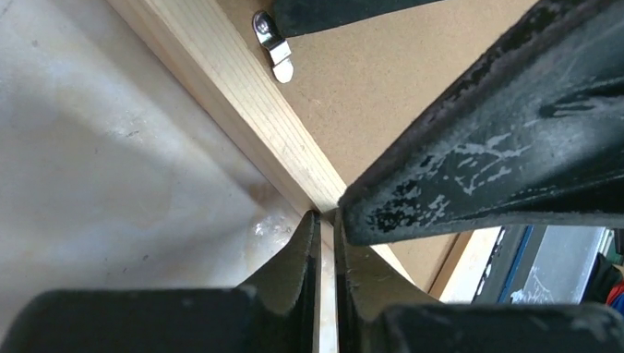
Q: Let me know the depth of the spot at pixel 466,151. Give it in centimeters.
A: Estimated at 5.5 cm.
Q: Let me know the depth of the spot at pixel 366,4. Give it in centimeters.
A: Estimated at 12.1 cm.
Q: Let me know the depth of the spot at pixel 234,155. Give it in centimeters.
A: Estimated at 13.6 cm.
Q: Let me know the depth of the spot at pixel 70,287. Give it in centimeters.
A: Estimated at 10.9 cm.
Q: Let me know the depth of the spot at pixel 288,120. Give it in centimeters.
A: Estimated at 12.2 cm.
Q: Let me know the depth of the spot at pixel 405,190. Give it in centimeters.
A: Estimated at 6.0 cm.
